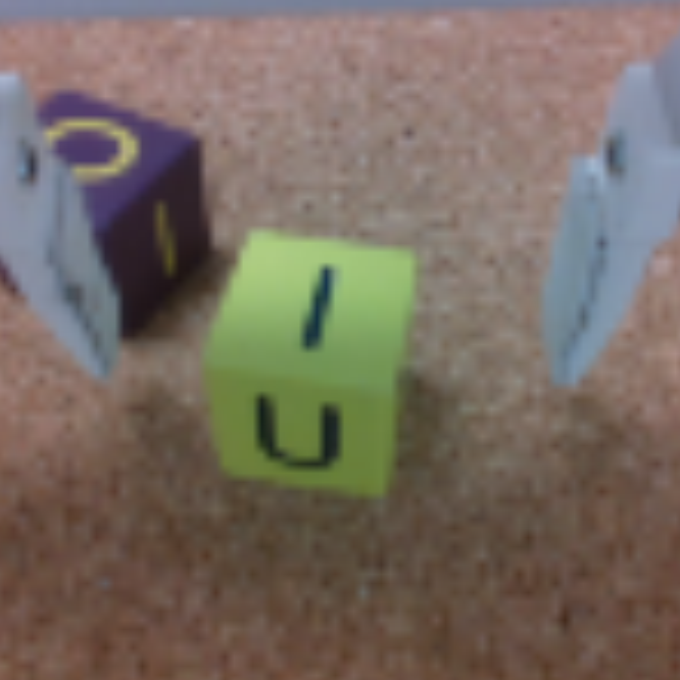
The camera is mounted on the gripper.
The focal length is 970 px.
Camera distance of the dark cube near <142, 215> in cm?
21.3
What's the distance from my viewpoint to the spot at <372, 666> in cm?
17.8
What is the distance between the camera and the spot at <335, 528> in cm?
19.7
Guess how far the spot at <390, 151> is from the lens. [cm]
27.9
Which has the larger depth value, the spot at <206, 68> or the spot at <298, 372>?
spot at <206, 68>
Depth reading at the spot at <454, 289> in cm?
24.2
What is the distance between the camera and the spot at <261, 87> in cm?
29.8
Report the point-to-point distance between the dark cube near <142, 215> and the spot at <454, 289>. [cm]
7.9
